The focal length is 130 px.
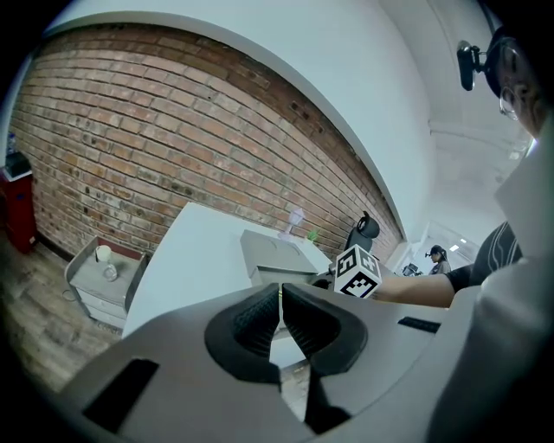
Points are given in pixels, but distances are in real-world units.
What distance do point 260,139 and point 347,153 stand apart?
57.1 centimetres

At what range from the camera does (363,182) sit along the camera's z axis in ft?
2.966

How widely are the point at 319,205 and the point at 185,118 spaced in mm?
834

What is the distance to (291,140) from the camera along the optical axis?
0.576m

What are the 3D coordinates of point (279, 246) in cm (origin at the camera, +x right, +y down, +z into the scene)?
(0.5, 9.1, 46.2)

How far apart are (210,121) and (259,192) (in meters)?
0.381

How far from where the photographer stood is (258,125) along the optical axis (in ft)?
1.618

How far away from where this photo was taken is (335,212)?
91.1 cm

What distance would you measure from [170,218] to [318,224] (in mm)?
872

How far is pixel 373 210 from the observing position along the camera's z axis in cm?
114.3

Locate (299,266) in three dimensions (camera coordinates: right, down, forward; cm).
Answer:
(6.7, 14.6, 39.6)

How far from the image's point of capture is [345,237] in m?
1.108

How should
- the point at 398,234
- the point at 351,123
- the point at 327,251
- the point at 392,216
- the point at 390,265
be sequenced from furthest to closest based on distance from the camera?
the point at 390,265 → the point at 398,234 → the point at 392,216 → the point at 327,251 → the point at 351,123

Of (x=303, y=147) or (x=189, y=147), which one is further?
(x=303, y=147)

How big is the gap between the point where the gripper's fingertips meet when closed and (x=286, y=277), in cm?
27.6

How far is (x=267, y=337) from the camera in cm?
7.5

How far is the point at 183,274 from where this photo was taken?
0.217 m

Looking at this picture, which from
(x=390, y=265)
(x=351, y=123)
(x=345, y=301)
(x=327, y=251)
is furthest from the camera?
(x=390, y=265)

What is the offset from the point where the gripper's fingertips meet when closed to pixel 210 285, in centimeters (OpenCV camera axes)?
(-14.4, 7.8, 12.4)

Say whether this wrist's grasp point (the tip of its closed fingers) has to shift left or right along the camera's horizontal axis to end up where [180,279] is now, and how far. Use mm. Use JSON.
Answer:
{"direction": "left", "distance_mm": 193}

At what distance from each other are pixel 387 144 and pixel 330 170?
0.495 m

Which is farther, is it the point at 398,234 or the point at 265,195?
the point at 398,234

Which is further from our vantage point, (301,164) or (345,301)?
(301,164)

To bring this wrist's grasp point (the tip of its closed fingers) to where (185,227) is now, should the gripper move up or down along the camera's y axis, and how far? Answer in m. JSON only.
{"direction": "up", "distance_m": 0.034}

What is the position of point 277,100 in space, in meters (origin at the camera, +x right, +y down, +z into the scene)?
(-0.001, -0.543, 0.466)

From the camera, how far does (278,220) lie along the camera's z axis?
74.0 centimetres

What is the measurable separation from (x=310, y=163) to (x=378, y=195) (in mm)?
907
